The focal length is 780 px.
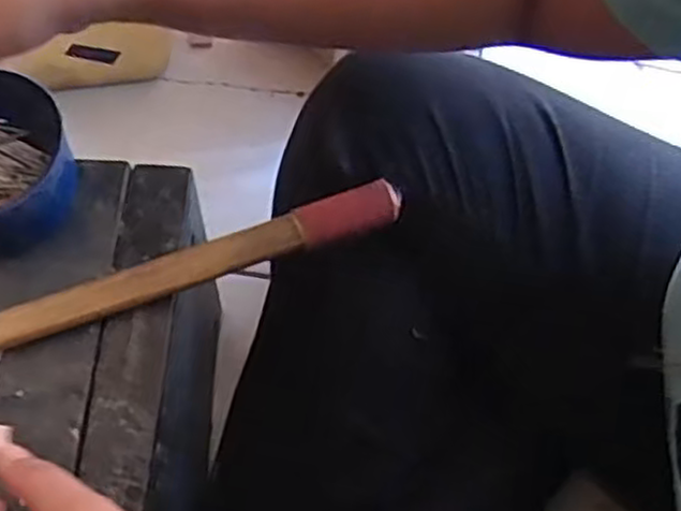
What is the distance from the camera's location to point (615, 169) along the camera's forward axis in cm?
43.5

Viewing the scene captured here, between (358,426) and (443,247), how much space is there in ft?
0.377

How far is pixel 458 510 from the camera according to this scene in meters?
0.438

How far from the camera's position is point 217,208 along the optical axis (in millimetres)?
625

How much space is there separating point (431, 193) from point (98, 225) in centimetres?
17.6

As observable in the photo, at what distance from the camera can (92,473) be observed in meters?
0.342

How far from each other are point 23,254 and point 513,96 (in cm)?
28.2

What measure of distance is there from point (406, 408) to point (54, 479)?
0.213m

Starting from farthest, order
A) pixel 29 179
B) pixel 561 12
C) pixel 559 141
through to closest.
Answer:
pixel 559 141 > pixel 29 179 > pixel 561 12

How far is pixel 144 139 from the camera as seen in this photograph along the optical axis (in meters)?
0.642

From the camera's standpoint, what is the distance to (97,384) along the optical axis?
1.178ft

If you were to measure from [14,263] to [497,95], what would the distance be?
0.911ft

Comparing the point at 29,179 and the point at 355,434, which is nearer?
the point at 29,179

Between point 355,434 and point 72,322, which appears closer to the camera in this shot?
point 72,322

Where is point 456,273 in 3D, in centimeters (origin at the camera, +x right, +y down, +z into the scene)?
(6.4, 1.0, 43.2)

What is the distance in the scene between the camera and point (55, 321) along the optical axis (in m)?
0.357

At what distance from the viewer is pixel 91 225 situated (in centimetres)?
39.2

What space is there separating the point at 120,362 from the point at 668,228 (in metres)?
0.289

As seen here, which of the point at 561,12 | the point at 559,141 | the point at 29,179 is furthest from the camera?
the point at 559,141

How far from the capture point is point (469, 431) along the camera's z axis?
0.443 metres

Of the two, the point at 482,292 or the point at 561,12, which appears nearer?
the point at 561,12

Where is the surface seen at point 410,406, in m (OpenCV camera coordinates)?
(0.040, 0.086, 0.447)

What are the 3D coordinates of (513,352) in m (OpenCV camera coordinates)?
(0.096, 0.054, 0.437)
